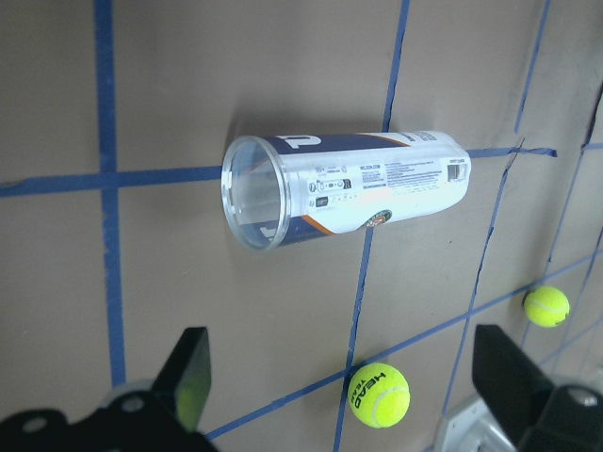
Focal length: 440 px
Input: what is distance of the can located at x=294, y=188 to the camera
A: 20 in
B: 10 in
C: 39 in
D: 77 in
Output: B
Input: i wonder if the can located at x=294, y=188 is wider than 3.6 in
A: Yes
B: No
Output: B
